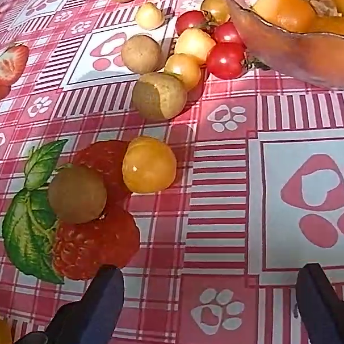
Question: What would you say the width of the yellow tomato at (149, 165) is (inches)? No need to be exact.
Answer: That'd be about 1 in.

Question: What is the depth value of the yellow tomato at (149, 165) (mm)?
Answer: I'd say 143 mm.

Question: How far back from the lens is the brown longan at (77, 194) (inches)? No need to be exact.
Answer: Its depth is about 6 in.

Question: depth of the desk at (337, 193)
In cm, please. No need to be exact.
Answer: Maybe 14 cm.

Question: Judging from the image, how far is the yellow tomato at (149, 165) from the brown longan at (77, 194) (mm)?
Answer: They're about 34 mm apart.

